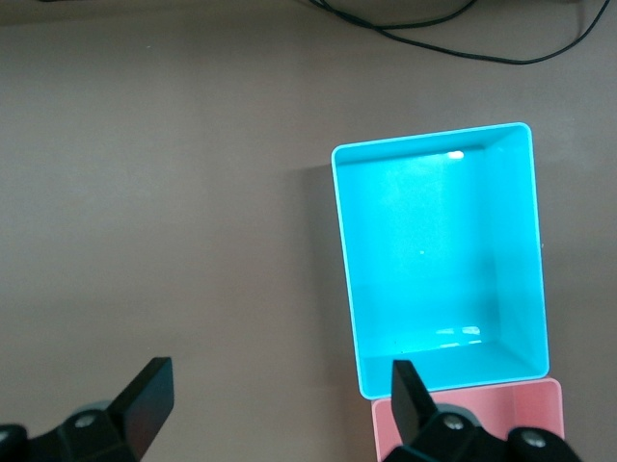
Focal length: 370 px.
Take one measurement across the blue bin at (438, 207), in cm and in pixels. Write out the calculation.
Physical span ≈ 25.1 cm
Edge pixels: (346, 273), (538, 249)
Span in the image = sqrt((538 - 346)^2 + (273 - 249)^2) = 193 px
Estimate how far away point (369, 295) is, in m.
0.558
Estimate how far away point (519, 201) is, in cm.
47.3
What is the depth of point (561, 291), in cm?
55.8
